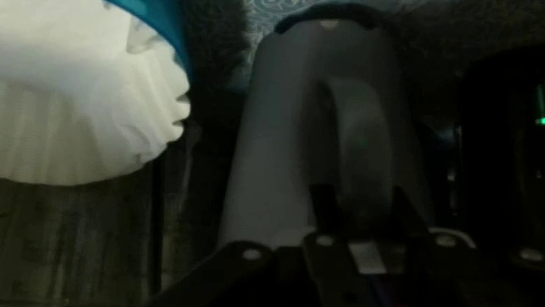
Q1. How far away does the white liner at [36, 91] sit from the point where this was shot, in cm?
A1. 24.2

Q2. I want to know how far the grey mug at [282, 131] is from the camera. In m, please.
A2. 0.197

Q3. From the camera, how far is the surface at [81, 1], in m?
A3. 0.209

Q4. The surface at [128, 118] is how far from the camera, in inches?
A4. 9.0

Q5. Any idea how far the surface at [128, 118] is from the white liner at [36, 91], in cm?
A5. 5.2

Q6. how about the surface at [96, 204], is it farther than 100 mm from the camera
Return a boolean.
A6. True

